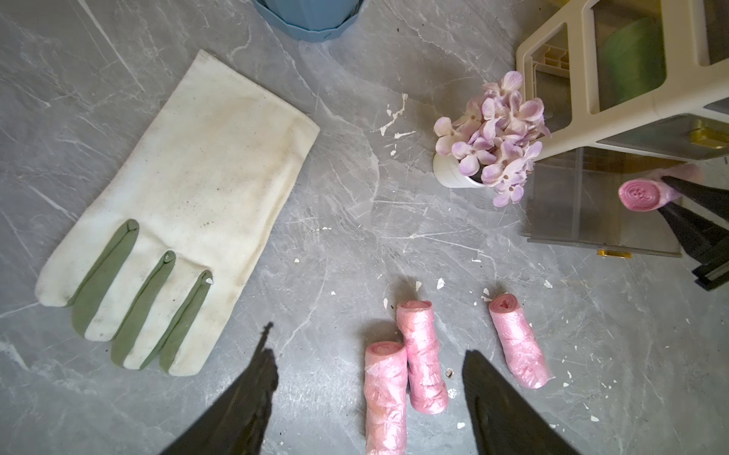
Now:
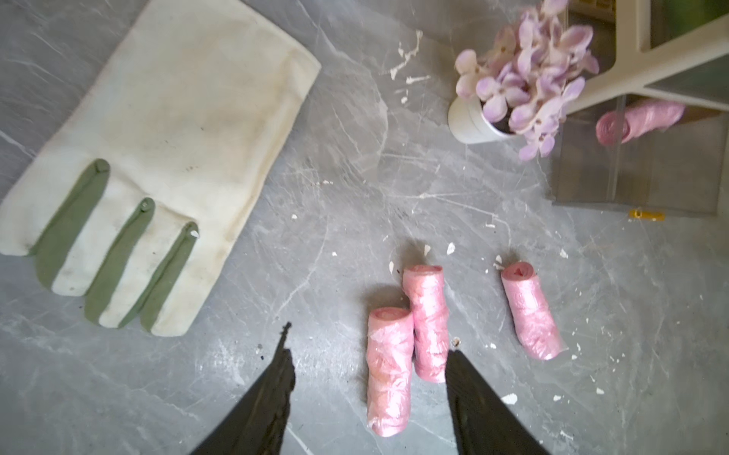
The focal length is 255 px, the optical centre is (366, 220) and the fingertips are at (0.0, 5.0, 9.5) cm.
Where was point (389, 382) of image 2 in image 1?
[385, 414]
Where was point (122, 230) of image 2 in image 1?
[147, 280]
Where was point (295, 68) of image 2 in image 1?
[298, 133]
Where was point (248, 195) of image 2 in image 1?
[257, 244]
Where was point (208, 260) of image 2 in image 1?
[220, 304]
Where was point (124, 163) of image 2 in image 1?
[151, 222]
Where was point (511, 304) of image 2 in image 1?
[500, 334]
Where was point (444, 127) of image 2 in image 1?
[429, 174]
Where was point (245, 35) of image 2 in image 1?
[255, 108]
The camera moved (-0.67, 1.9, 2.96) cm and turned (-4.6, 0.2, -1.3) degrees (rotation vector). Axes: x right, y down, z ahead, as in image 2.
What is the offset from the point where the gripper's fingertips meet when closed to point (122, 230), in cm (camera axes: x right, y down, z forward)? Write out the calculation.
In image 1: (147, 280)
Lens distortion: small
With the camera's turn undone = (147, 280) rotated by (4.6, -0.2, 1.3) degrees = (148, 254)
Shift in x = 148 - 122 = 26 px
Pixels from centre = 148 - 366 = -218 px
Depth = (focal length * move right - pixels from centre * move ahead) / shift = (255 * (-0.67) - (-218) * 2.96) / 26 = (-170.85 - (-645.28)) / 26 = 474.43 / 26 = 18.2 cm
Right of the camera = (x - centre x) * depth / focal length = (122 - 366) * 18.2 / 255 = -17.4 cm
Down from the camera = (y - centre y) * depth / focal length = (230 - 220) * 18.2 / 255 = 0.7 cm
From the fingertips = (right, down, depth) - fingertips = (-17.4, 0.7, 18.2) - (0.0, 5.0, 9.5) = (-17.4, -4.3, 8.7) cm
Between the fingers? no
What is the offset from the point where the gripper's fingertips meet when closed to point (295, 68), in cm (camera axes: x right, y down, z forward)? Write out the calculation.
In image 1: (298, 133)
Lens distortion: small, but non-square pixels can throw off triangulation
Depth by eye ~ 22.6 cm
Right of the camera ~ -6.3 cm
Down from the camera ~ -12.6 cm
From the fingertips = (right, down, depth) - fingertips = (-6.3, -12.6, 22.6) - (0.0, 5.0, 9.5) = (-6.3, -17.6, 13.1) cm
Between the fingers? no
